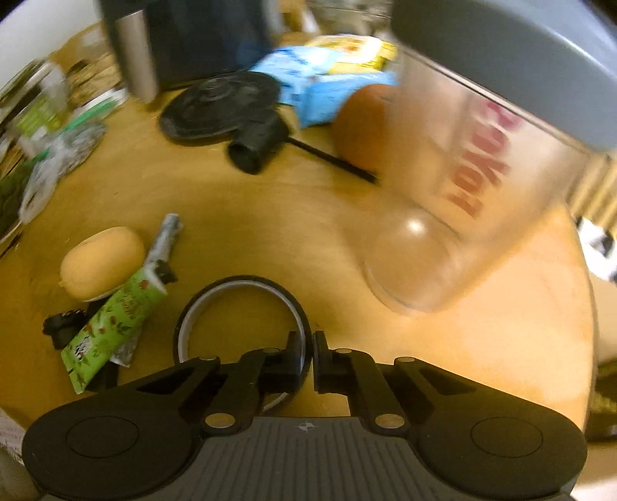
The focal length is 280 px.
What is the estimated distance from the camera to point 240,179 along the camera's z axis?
0.784 feet

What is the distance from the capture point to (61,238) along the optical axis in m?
0.225

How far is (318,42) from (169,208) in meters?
0.305

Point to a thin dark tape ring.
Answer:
[216,297]

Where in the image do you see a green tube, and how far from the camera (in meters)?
[116, 328], 0.145 meters

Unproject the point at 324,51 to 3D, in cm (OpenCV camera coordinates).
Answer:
(2.4, -27.8, 29.2)

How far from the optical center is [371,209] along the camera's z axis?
0.217m

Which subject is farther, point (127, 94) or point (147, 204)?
point (127, 94)

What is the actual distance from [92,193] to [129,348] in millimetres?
201

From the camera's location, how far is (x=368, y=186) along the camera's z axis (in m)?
0.229

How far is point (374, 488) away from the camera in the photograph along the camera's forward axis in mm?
38

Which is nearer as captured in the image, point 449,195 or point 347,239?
point 449,195

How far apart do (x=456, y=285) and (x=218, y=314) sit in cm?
14.5

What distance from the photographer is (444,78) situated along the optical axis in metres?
0.052

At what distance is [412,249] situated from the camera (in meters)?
0.124

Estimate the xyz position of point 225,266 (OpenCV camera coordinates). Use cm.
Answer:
(-5.7, -0.2, 20.0)

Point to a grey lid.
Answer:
(514,58)

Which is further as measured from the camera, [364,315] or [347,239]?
[347,239]

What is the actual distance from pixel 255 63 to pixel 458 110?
38.8 centimetres

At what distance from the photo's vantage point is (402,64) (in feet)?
0.214
